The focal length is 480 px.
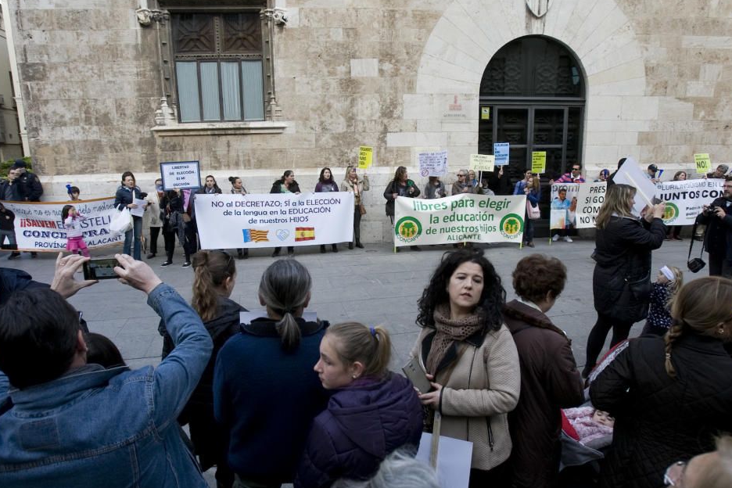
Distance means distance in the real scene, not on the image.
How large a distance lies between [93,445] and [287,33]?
10.4 m

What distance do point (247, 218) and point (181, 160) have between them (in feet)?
8.99

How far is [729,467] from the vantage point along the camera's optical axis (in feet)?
3.28

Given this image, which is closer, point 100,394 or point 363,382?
point 100,394

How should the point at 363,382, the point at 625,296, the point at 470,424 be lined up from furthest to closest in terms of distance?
the point at 625,296
the point at 470,424
the point at 363,382

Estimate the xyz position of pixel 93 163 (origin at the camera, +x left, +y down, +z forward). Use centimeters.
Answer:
(583, -171, 1035)

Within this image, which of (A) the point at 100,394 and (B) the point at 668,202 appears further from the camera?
(B) the point at 668,202

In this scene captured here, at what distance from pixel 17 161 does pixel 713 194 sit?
14.8 meters

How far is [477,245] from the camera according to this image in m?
10.3

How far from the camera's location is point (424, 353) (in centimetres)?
236

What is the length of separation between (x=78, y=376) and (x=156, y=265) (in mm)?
8538

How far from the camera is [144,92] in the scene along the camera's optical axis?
10261mm

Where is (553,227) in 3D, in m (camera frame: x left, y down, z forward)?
(-4.09, -0.35, 10.50)

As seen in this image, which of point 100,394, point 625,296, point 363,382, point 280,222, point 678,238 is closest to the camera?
point 100,394

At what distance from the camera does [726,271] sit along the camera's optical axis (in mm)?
5469

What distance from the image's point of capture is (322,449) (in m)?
1.58

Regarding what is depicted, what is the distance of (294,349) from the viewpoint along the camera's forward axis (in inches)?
77.2

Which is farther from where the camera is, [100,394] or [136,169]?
[136,169]

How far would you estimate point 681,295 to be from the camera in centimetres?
203

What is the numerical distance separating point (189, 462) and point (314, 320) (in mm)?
712

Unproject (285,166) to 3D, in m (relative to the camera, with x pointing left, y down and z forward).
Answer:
(1.80, -1.73, 10.84)

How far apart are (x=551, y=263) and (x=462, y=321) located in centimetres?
68

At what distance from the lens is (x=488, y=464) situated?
217 cm
